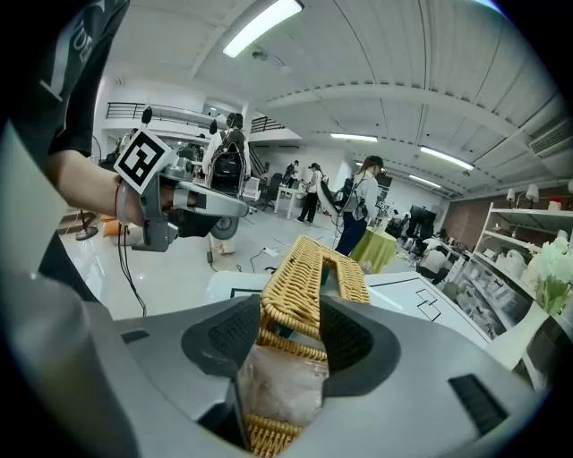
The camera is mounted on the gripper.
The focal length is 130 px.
For this photo, is point (x=348, y=194) or point (x=277, y=181) closer to the camera?
Answer: Point (x=348, y=194)
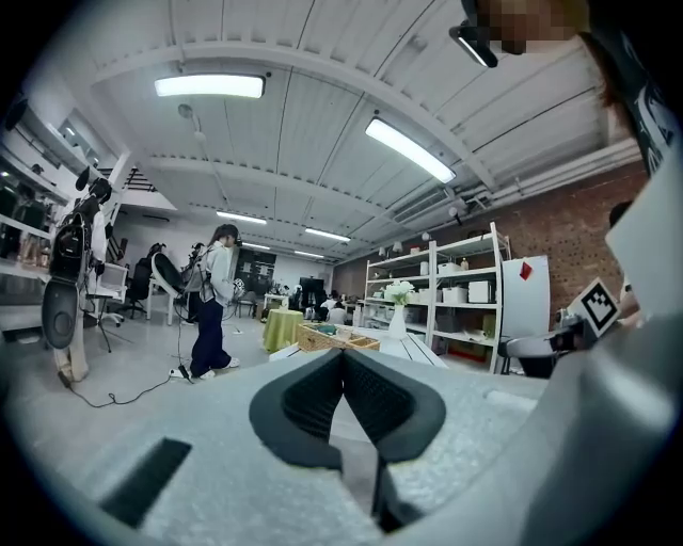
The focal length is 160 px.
For this photo, is the person located at (x=213, y=299) or point (x=442, y=304) closer to the camera?
Answer: The person located at (x=213, y=299)
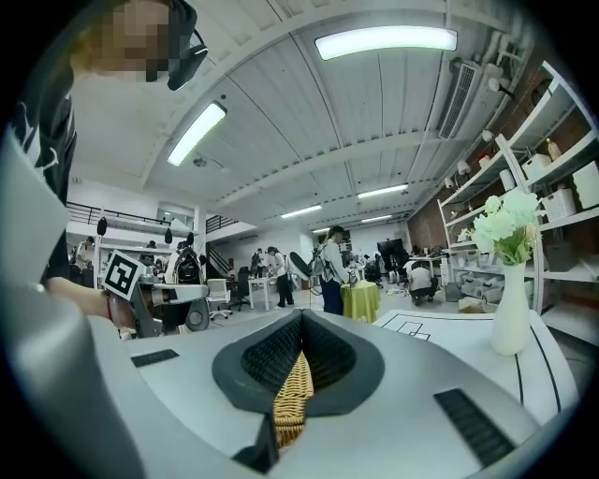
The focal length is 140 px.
For this photo, is point (x=270, y=239) or point (x=315, y=120) closer to the camera?
Answer: Point (x=315, y=120)
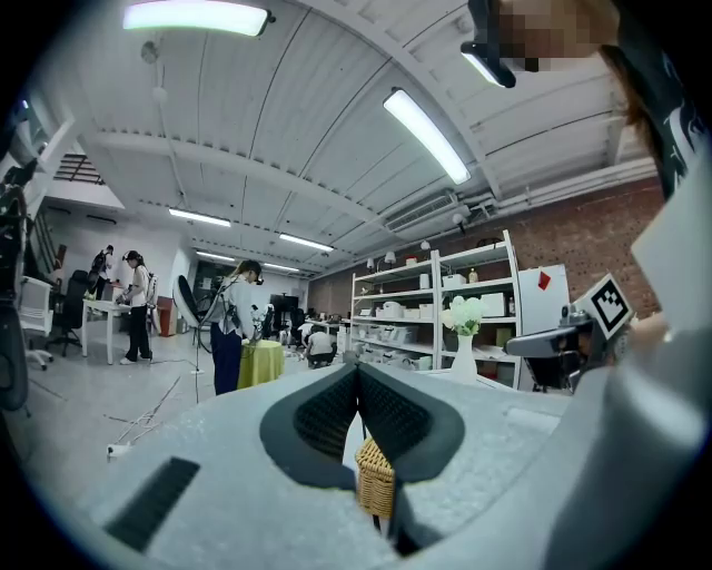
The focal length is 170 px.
For this photo, is point (x=412, y=227) or point (x=272, y=192) closer to the camera?
Answer: Point (x=272, y=192)
